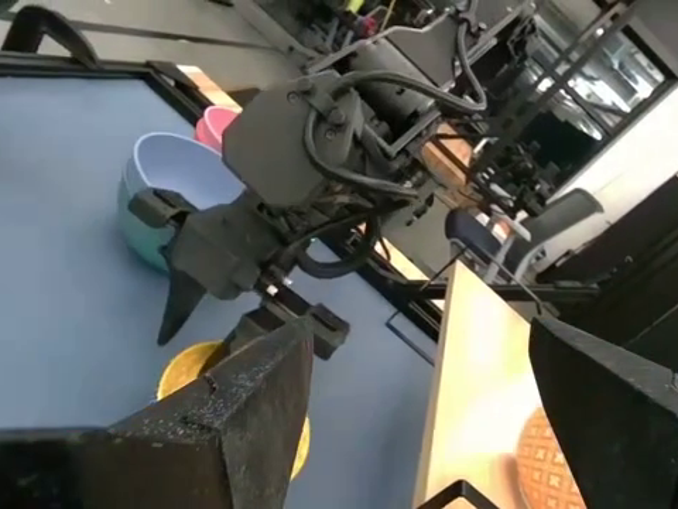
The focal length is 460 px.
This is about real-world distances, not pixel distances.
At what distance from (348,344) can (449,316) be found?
16.0 cm

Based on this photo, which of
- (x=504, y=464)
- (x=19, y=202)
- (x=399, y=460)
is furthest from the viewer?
(x=399, y=460)

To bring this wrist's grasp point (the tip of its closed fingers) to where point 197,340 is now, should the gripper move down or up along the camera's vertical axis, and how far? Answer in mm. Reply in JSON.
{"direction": "down", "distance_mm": 57}

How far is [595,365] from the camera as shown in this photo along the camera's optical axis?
0.076m

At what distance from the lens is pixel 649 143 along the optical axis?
3.228 m

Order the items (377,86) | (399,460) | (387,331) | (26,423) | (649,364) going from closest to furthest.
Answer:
(649,364)
(377,86)
(26,423)
(399,460)
(387,331)

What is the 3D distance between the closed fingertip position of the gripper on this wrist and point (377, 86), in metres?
0.197

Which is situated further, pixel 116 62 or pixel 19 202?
pixel 116 62

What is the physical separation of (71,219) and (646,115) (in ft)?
12.969

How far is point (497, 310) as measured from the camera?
1.869 ft

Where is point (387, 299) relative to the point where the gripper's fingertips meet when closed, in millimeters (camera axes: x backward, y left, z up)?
(-633, -60, -52)

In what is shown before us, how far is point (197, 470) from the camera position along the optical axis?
2.16 inches

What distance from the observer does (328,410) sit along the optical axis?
474 mm

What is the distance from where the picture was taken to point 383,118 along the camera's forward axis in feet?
0.898

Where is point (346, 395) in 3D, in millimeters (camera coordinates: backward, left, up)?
(-510, -10, -157)

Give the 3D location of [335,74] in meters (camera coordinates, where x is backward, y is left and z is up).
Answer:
(-0.248, 0.001, 0.097)

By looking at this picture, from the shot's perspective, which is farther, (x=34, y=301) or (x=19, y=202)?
(x=19, y=202)

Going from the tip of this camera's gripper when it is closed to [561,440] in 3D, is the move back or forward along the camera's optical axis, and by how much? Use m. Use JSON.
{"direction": "back", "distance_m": 0.020}

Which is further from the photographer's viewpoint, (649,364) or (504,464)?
(504,464)

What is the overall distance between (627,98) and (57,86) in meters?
3.920

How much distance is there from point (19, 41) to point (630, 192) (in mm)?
3773

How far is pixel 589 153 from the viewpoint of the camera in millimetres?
3417

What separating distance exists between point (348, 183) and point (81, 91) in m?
0.492

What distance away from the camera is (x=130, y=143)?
1.898 ft

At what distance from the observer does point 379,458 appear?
0.473 meters

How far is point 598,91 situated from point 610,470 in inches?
162.87

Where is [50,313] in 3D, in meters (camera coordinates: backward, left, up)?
(-0.361, 0.215, -0.044)
